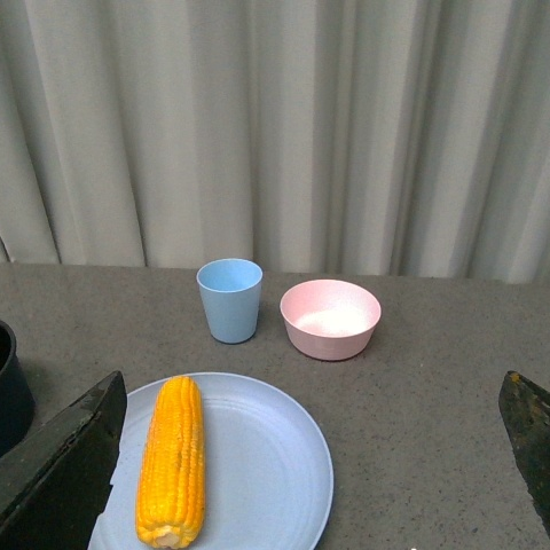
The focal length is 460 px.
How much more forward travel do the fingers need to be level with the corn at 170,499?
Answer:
13.0 centimetres
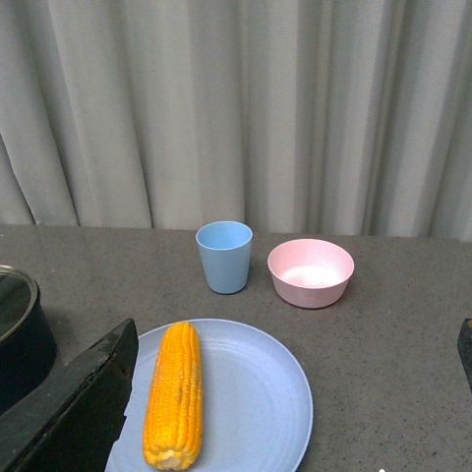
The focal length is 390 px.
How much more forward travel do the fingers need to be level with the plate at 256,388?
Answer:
20.4 centimetres
